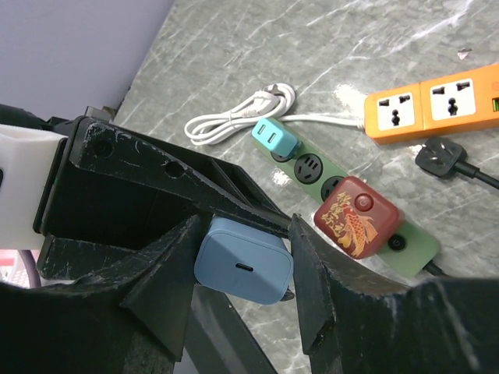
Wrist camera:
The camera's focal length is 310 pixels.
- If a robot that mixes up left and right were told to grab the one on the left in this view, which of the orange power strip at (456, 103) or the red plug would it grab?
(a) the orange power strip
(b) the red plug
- a
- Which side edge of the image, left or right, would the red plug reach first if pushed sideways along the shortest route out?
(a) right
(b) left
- a
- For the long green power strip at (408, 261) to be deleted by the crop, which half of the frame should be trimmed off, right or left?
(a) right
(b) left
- a
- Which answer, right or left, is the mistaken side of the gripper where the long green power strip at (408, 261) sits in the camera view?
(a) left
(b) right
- a
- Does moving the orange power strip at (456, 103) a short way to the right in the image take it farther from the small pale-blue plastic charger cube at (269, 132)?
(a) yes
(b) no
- a
